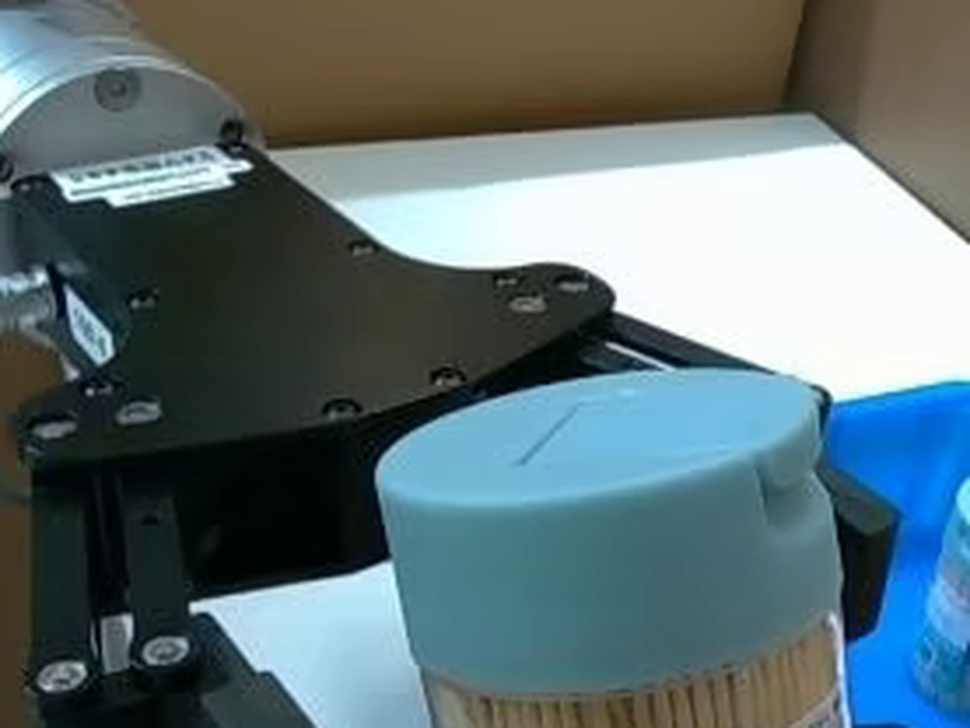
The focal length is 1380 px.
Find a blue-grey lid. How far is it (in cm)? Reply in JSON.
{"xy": [614, 530], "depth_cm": 12.5}
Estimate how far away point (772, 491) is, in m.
0.132
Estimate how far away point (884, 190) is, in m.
0.846
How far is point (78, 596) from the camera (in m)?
0.152
